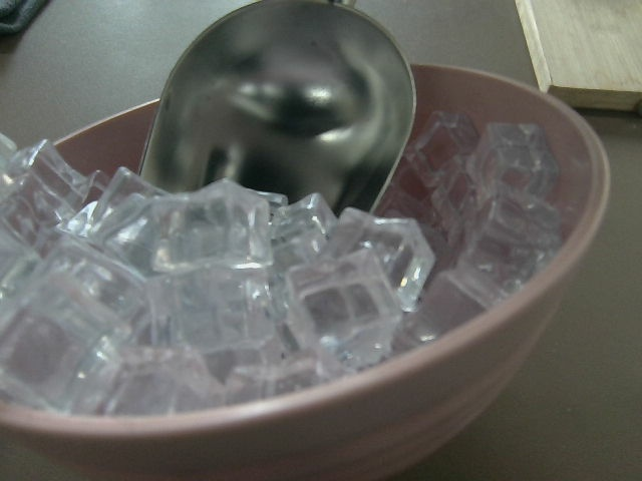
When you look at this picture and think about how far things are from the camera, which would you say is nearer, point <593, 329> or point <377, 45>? That's point <377, 45>.
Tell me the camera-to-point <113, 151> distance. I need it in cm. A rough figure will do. Its depth is about 21 cm.
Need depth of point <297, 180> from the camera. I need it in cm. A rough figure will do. Approximately 20 cm.
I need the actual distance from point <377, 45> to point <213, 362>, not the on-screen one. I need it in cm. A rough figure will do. About 14 cm, straight-line.
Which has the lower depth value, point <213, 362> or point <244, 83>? Point <213, 362> is nearer.
